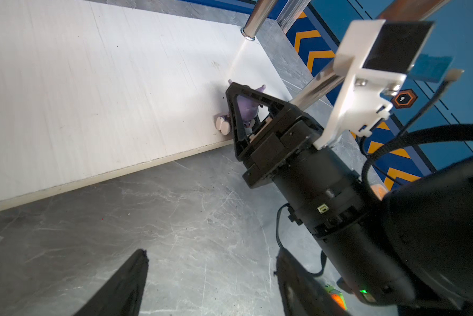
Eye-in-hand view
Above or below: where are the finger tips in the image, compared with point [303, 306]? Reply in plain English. In the image, the finger tips are above point [303, 306].
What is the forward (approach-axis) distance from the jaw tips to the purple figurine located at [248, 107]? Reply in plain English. Depth-wise, along the approach, the purple figurine located at [248, 107] lies in front of the fingers by 15.7 centimetres.
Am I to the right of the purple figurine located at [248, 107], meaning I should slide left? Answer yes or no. no
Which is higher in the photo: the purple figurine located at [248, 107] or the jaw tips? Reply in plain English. In the photo, the purple figurine located at [248, 107] appears higher than the jaw tips.
